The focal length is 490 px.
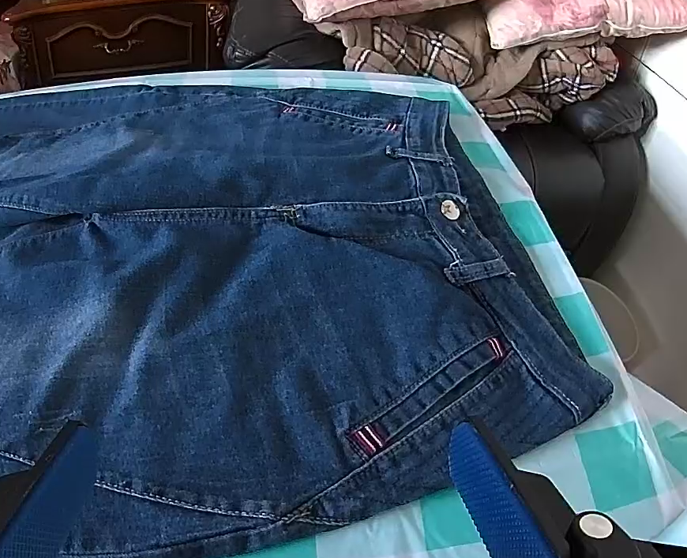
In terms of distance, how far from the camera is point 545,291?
1.169ft

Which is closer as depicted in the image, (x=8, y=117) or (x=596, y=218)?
(x=8, y=117)

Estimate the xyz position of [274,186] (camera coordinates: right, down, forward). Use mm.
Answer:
(-53, -72, 375)

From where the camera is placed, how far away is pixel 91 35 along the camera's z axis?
0.976 metres

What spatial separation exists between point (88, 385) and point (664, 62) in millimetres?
1203

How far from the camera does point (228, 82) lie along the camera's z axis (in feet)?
1.825

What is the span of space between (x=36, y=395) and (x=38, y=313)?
0.215 feet

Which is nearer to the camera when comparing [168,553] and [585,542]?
[585,542]

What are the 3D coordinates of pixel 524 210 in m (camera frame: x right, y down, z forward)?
(0.172, -0.065, 0.438)

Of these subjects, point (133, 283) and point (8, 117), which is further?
point (8, 117)

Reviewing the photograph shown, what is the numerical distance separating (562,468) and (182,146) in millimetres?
400

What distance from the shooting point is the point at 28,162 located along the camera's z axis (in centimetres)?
39.7

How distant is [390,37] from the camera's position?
2.498 feet

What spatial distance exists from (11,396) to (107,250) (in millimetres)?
126

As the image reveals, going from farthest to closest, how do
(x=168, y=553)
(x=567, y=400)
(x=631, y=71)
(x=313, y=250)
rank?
(x=631, y=71)
(x=313, y=250)
(x=567, y=400)
(x=168, y=553)

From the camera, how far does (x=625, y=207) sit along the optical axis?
37.67 inches

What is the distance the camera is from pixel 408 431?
0.260 metres

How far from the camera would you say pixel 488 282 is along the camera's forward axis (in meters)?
0.341

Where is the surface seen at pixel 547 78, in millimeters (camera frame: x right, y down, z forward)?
(406, -386, 837)

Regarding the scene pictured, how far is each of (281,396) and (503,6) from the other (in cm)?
82.9

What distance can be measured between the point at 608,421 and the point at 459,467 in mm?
249

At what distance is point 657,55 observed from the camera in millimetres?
864

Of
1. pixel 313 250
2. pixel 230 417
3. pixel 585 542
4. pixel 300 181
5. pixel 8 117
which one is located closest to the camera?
pixel 585 542
